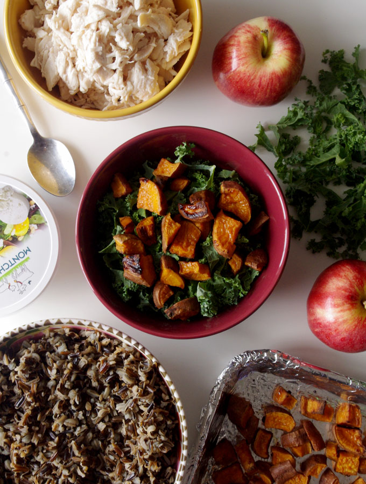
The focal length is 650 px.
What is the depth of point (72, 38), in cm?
53.6
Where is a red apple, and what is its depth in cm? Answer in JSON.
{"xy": [258, 62], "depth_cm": 55.1}
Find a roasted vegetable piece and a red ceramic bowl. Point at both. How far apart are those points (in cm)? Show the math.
Roasted vegetable piece: pixel (225, 234), depth ≈ 53.2 cm
Red ceramic bowl: pixel (205, 151), depth ≈ 55.9 cm
Difference in the image plane ≈ 7.3 cm
Depth difference = 55.9 - 53.2 = 2.7 cm
Total distance = √(difference in the image plane² + depth difference²) = √(7.3² + 2.7²) = 7.8 cm
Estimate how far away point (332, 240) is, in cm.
58.5
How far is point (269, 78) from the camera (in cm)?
55.0
